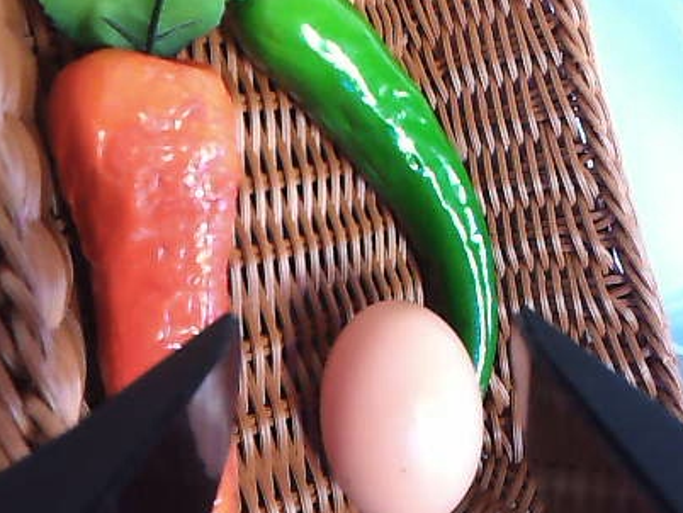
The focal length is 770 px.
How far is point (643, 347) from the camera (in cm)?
25.3
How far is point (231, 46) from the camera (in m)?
0.23
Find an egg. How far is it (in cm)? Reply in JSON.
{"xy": [401, 401], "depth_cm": 19.7}
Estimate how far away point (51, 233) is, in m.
0.15
